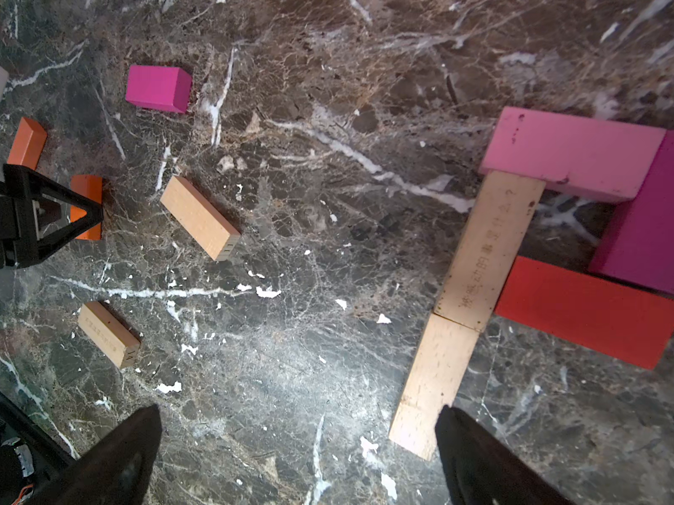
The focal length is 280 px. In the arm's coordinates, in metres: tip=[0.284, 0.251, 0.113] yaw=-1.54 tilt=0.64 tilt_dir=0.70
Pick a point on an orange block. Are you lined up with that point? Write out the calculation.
Orange block: pixel (31, 135)
Going straight down, the gripper lands at: (361, 346)
Gap right in the picture ≈ -0.367 m
Gap up in the picture ≈ 0.187 m
Picture right, in the arm's axes = (cos(yaw), sin(yaw)) = (cos(-1.54), sin(-1.54)) = (0.031, -1.000)
Picture up, in the arm's axes = (-sin(yaw), cos(yaw)) = (1.000, 0.031)
Move = gap right × picture right + gap up × picture up = -0.367 × (0.031, -1.000) + 0.187 × (1.000, 0.031) = (0.176, 0.373) m
Target = tip + move = (0.284, 0.251) + (0.176, 0.373) = (0.460, 0.624) m
Length of the move = √(0.176² + 0.373²) = 0.412 m
Lined up (within 0.02 m)? 0.412 ≥ 0.02, so no
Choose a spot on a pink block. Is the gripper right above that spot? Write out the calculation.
Pink block: pixel (590, 156)
Going straight down, the gripper lands at: (361, 346)
Gap right in the picture ≈ 0.107 m
Gap up in the picture ≈ 0.096 m
Picture right, in the arm's axes = (cos(yaw), sin(yaw)) = (cos(-1.54), sin(-1.54)) = (0.031, -1.000)
Picture up, in the arm's axes = (-sin(yaw), cos(yaw)) = (1.000, 0.031)
Move = gap right × picture right + gap up × picture up = 0.107 × (0.031, -1.000) + 0.096 × (1.000, 0.031) = (0.099, -0.104) m
Target = tip + move = (0.284, 0.251) + (0.099, -0.104) = (0.383, 0.147) m
Length of the move = √(0.099² + (-0.104)²) = 0.144 m
Lined up (within 0.02 m)? 0.144 ≥ 0.02, so no
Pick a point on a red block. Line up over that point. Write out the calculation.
Red block: pixel (612, 318)
Going straight down, the gripper lands at: (361, 346)
Gap right in the picture ≈ 0.114 m
Gap up in the picture ≈ 0.029 m
Picture right, in the arm's axes = (cos(yaw), sin(yaw)) = (cos(-1.54), sin(-1.54)) = (0.031, -1.000)
Picture up, in the arm's axes = (-sin(yaw), cos(yaw)) = (1.000, 0.031)
Move = gap right × picture right + gap up × picture up = 0.114 × (0.031, -1.000) + 0.029 × (1.000, 0.031) = (0.033, -0.113) m
Target = tip + move = (0.284, 0.251) + (0.033, -0.113) = (0.317, 0.138) m
Length of the move = √(0.033² + (-0.113)²) = 0.118 m
Lined up already (within 0.02 m)? 0.118 ≥ 0.02, so no
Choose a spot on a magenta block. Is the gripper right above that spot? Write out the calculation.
Magenta block: pixel (157, 88)
Going straight down, the gripper lands at: (361, 346)
Gap right in the picture ≈ -0.162 m
Gap up in the picture ≈ 0.187 m
Picture right, in the arm's axes = (cos(yaw), sin(yaw)) = (cos(-1.54), sin(-1.54)) = (0.031, -1.000)
Picture up, in the arm's axes = (-sin(yaw), cos(yaw)) = (1.000, 0.031)
Move = gap right × picture right + gap up × picture up = -0.162 × (0.031, -1.000) + 0.187 × (1.000, 0.031) = (0.182, 0.168) m
Target = tip + move = (0.284, 0.251) + (0.182, 0.168) = (0.466, 0.419) m
Length of the move = √(0.182² + 0.168²) = 0.248 m
Lined up (within 0.02 m)? 0.248 ≥ 0.02, so no
